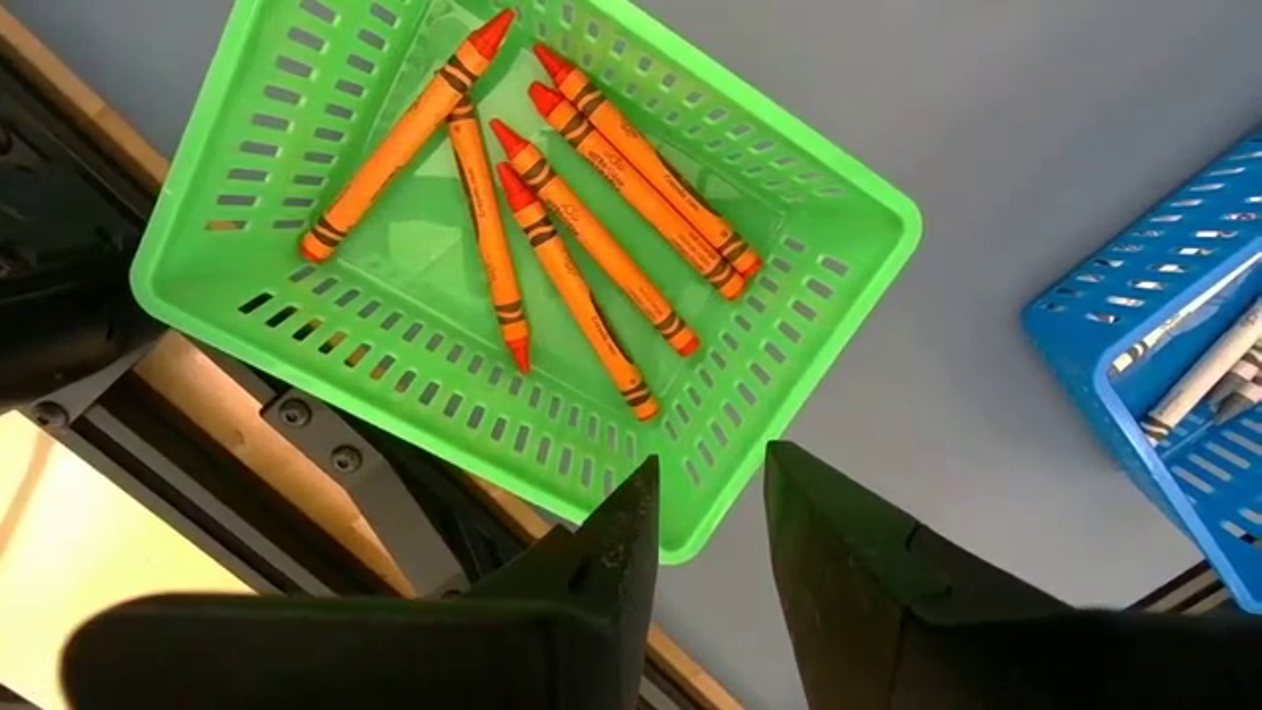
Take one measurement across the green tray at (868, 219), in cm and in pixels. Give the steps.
True span ≈ 15.3 cm
Opposite edges: (208, 69), (824, 372)
Span in the image = √((824 - 208)² + (372 - 69)²) = 686 px
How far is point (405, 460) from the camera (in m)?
0.207
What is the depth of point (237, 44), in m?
0.128
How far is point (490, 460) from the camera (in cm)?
16.7
